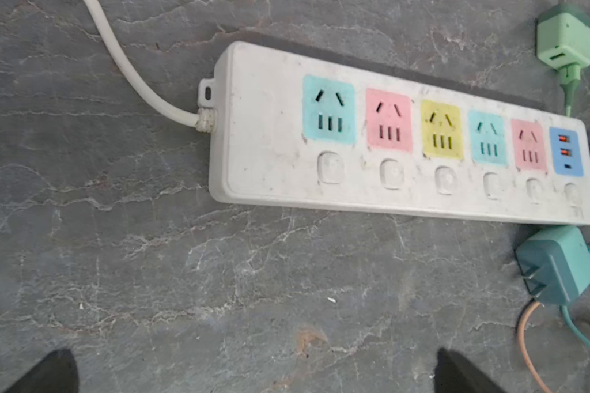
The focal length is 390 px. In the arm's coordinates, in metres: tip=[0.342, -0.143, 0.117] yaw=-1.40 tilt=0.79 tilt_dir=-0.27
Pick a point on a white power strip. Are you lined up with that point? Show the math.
White power strip: pixel (331, 136)
Going straight down, the gripper lands at: (169, 299)
Error right in the image ≈ 0.080 m
Error up in the image ≈ 0.079 m
Image right, in the arm's axes = (cos(yaw), sin(yaw)) = (cos(-1.40), sin(-1.40)) = (0.170, -0.985)
Image up, in the arm's axes = (-sin(yaw), cos(yaw)) = (0.985, 0.170)
Move = error right × image right + error up × image up = 0.080 × (0.170, -0.985) + 0.079 × (0.985, 0.170) = (0.091, -0.065) m
Goal = tip + move = (0.342, -0.143) + (0.091, -0.065) = (0.433, -0.208) m
Distance to move = √(0.091² + (-0.065)²) = 0.112 m
Lined up (within 0.02 m)? 0.112 ≥ 0.02, so no
